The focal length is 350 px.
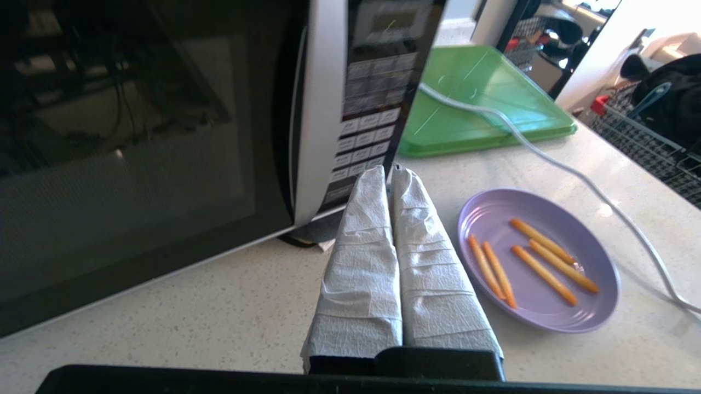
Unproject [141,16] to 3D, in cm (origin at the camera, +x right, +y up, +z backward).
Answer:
(-10.2, 8.8, -16.9)

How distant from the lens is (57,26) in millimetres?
155

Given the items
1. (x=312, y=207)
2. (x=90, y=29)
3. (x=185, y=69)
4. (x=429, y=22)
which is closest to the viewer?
(x=90, y=29)

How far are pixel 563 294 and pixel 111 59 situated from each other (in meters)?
0.478

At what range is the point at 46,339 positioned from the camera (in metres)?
0.293

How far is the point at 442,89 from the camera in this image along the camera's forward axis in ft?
2.132

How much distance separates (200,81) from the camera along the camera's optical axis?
8.24 inches

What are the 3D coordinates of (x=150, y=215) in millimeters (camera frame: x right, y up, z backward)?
(-147, -13, -257)

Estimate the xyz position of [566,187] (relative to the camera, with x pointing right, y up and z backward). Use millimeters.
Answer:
(343, 17, -559)

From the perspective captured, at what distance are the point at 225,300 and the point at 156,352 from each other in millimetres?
70

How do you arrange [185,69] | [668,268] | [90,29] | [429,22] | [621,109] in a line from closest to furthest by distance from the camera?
[90,29] → [185,69] → [429,22] → [668,268] → [621,109]

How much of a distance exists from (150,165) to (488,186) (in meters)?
0.449

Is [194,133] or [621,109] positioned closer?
[194,133]

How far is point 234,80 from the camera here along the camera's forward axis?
0.224 meters

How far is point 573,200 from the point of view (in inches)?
21.28

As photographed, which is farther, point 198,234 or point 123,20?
point 198,234

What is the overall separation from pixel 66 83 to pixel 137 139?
0.155 ft

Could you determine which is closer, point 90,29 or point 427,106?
point 90,29

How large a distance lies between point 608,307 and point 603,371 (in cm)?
7.1

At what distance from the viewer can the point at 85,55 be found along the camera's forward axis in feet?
0.550

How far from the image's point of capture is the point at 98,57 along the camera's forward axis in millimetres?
171

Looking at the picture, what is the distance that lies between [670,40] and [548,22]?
61.5 cm

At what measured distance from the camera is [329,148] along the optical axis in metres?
0.269
